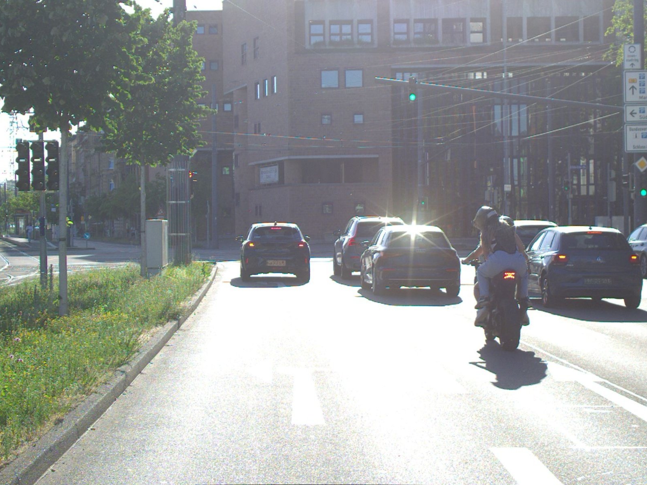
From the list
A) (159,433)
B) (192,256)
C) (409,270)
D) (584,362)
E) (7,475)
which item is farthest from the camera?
(192,256)

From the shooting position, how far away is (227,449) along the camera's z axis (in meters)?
9.10

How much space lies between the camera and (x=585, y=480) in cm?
825

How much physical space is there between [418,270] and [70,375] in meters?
16.8

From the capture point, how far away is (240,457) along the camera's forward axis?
29.4 ft

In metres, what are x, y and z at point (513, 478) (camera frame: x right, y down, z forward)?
(1.14, 1.40, 8.31)

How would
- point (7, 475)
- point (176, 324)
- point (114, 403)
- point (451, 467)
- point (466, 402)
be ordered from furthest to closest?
point (176, 324), point (466, 402), point (114, 403), point (451, 467), point (7, 475)

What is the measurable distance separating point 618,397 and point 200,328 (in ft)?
26.6

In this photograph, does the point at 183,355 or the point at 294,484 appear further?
the point at 183,355

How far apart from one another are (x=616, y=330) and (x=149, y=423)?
10805 mm

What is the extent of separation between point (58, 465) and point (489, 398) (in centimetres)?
484

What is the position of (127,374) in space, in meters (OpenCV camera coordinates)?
(-1.72, 1.16, 12.19)

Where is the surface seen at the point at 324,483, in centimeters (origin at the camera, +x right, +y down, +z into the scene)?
(1, 140, 810)

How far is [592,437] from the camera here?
10.1 metres

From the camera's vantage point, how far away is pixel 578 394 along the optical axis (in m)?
12.3

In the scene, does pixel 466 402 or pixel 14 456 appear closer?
pixel 14 456

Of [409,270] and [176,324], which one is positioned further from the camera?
[409,270]

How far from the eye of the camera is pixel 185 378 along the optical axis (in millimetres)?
13124

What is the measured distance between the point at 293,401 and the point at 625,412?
2.70 metres

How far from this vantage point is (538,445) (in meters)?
9.55

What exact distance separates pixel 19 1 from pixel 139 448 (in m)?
10.2

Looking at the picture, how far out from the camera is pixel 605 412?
11.3 meters

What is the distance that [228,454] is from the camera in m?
9.12
